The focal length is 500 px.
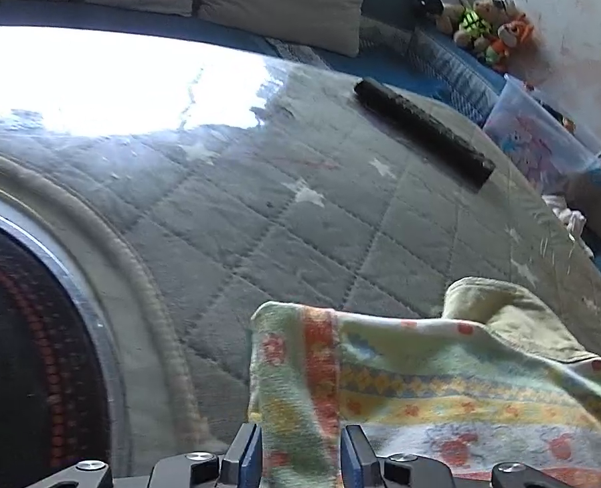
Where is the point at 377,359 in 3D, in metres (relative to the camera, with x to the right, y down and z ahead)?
(0.033, 0.049, 0.207)

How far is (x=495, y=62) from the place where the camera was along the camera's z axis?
1724 mm

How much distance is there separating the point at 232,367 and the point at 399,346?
0.074m

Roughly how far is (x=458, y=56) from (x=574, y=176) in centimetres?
69.9

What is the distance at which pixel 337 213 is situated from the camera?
32.0 cm

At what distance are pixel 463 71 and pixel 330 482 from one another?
1.795 meters

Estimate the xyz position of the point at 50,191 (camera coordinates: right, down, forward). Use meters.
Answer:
(-0.128, -0.030, 0.233)

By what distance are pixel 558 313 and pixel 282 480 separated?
0.294m

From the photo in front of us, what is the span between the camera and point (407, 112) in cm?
48.4

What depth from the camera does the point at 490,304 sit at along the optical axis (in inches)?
11.48

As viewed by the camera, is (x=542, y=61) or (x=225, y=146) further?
(x=542, y=61)

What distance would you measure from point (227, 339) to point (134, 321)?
0.041 metres

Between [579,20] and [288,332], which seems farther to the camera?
[579,20]

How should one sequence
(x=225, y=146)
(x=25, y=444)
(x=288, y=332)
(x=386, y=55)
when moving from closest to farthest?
(x=25, y=444), (x=288, y=332), (x=225, y=146), (x=386, y=55)

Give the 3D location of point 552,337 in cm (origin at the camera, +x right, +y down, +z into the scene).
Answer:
(15.8, 5.4, 28.0)

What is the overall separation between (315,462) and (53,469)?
0.094m

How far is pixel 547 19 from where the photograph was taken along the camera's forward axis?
5.225ft

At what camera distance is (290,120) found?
0.394 metres

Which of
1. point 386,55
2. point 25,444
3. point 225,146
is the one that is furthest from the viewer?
point 386,55

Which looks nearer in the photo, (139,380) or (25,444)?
(25,444)

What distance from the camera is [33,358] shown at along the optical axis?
6.62 inches

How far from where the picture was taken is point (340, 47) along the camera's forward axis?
66.95 inches

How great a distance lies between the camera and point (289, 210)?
30.2 cm
